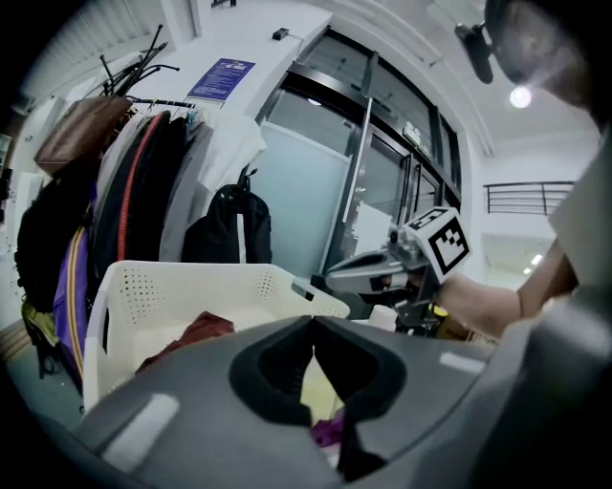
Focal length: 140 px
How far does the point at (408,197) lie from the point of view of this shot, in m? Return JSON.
{"value_m": 1.49}

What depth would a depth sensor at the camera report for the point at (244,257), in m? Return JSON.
{"value_m": 0.52}

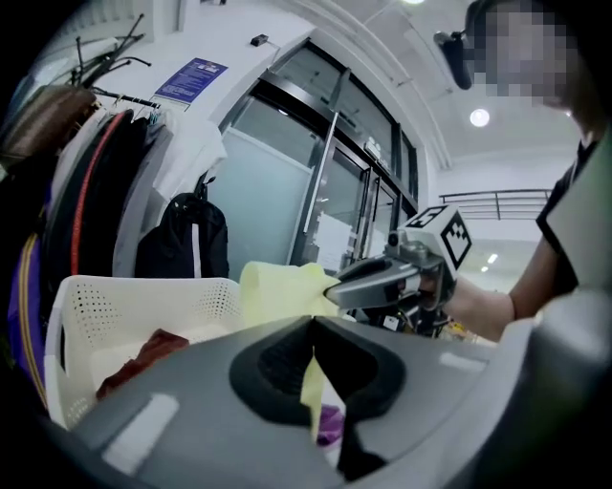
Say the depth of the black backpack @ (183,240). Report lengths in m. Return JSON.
{"value_m": 0.41}

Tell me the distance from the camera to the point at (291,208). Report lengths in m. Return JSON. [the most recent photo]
{"value_m": 1.30}

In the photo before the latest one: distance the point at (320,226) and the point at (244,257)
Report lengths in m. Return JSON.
{"value_m": 0.86}

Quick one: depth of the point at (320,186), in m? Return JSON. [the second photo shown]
{"value_m": 1.33}

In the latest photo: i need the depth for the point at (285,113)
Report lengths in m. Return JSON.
{"value_m": 1.23}

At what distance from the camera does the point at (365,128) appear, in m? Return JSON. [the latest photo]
{"value_m": 2.02}

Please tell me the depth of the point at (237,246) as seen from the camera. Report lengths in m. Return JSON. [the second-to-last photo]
{"value_m": 0.51}

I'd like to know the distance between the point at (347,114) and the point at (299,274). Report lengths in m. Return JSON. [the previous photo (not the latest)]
{"value_m": 1.80}

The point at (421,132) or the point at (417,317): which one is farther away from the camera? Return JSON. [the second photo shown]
{"value": "point at (421,132)"}

